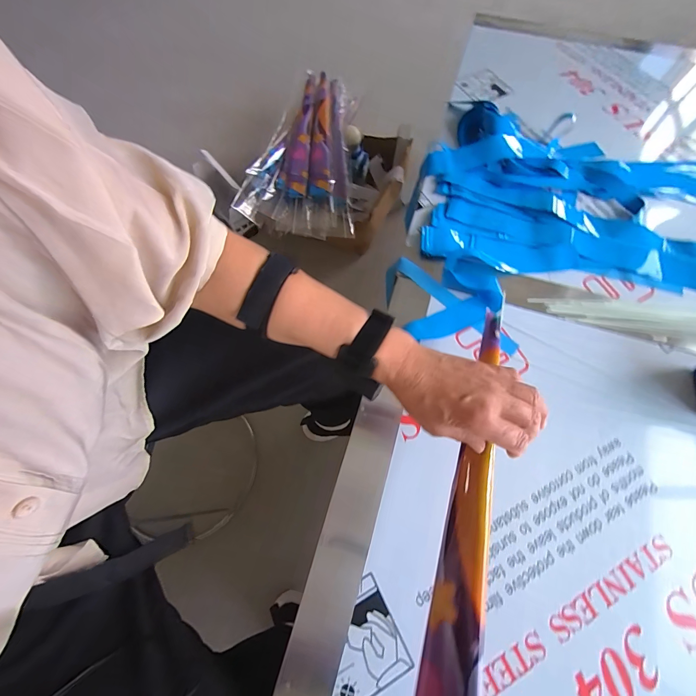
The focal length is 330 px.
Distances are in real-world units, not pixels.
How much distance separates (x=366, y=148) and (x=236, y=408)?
3.701ft

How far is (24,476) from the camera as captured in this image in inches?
7.55

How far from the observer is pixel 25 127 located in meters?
0.144

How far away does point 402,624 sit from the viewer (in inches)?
13.74

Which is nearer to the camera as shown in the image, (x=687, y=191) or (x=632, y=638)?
(x=632, y=638)

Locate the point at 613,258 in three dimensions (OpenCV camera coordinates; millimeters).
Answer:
(417, -142, 523)

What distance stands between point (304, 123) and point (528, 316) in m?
0.936

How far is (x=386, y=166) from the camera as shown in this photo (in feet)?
3.889

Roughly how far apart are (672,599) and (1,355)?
62.7cm

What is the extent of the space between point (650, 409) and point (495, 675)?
0.367m

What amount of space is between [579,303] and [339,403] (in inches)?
15.27

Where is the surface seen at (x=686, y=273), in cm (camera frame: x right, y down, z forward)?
(52.0, -11.5, 51.1)

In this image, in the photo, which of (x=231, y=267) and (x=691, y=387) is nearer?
(x=231, y=267)

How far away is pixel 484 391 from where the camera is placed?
275 mm

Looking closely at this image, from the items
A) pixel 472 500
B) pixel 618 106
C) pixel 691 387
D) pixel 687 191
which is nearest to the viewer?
pixel 472 500

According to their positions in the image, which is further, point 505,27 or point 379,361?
point 505,27

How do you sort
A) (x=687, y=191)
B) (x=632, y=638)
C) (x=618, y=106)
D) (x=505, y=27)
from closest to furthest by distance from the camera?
(x=632, y=638)
(x=687, y=191)
(x=618, y=106)
(x=505, y=27)

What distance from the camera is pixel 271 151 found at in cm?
97.1

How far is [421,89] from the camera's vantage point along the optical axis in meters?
1.559

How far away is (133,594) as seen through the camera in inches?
13.36

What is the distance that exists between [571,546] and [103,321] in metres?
0.510

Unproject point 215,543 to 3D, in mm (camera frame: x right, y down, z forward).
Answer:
(-340, 503, 854)

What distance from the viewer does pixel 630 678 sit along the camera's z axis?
33.4cm
